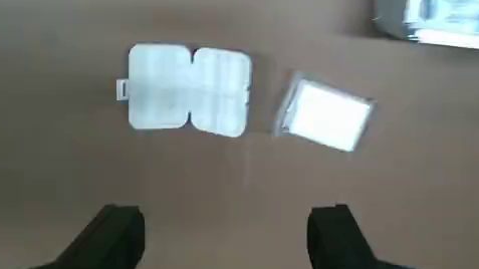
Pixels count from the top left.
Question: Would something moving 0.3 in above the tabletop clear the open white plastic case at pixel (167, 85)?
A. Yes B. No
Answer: B

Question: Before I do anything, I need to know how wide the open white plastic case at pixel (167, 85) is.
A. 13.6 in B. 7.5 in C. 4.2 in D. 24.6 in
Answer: C

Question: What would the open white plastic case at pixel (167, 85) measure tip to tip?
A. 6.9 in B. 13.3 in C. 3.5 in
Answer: A

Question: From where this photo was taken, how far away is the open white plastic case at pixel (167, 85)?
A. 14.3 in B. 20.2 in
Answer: B

